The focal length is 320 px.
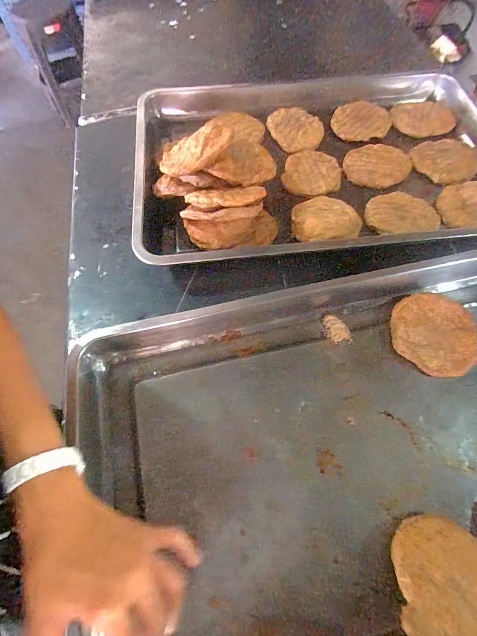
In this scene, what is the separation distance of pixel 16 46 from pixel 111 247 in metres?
2.399

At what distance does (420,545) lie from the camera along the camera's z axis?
29.8cm

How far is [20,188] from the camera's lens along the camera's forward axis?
2.009 m

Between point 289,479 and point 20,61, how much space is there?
9.029 ft

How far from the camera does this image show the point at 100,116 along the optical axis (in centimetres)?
63.4

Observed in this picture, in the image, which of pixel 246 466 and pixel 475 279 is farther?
pixel 475 279

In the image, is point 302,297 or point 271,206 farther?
point 271,206

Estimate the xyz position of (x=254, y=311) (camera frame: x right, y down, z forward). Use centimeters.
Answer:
(1.9, -0.8, 40.1)

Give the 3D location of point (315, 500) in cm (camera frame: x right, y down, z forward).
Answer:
(7.8, 18.6, 33.1)

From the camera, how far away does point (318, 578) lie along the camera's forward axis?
0.304 meters

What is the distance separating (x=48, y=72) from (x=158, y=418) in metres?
2.269

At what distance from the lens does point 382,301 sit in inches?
16.70

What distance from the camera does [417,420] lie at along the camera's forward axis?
1.208ft

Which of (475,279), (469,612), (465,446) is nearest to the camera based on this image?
(469,612)

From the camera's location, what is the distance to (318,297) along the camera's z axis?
1.335ft

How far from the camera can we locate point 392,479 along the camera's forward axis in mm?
341

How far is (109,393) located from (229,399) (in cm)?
13.9

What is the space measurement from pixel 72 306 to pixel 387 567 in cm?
48.0

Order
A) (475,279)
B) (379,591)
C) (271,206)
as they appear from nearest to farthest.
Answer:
1. (379,591)
2. (475,279)
3. (271,206)

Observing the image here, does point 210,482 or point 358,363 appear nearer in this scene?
point 210,482

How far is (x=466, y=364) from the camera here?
380 millimetres

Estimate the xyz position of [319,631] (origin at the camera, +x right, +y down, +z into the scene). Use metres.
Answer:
(0.071, 0.276, 0.286)

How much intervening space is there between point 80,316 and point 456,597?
50.0cm
